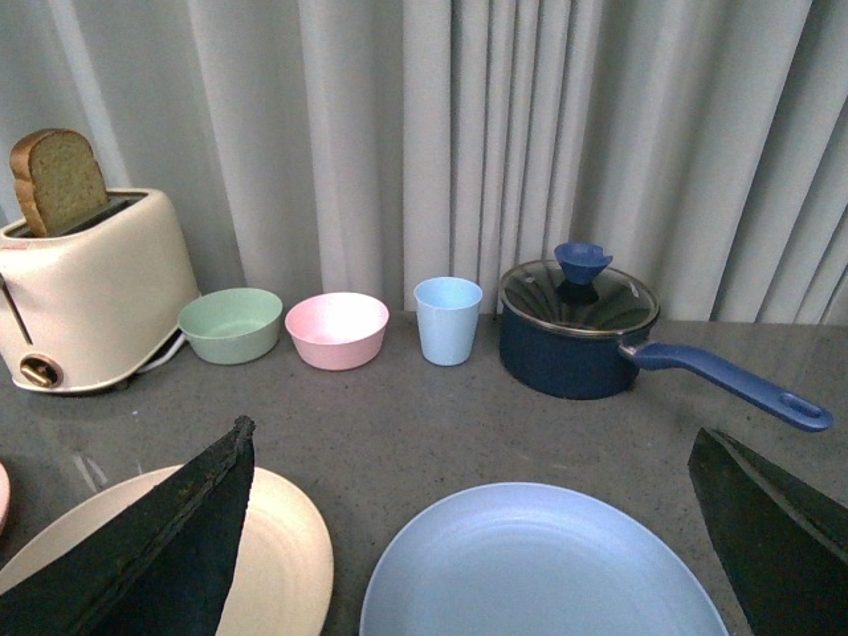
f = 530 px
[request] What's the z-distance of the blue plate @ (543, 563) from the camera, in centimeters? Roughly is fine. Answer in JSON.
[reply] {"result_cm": 38}
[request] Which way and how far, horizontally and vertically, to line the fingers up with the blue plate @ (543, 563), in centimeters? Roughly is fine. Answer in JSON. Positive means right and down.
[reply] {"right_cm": 8, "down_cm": 27}
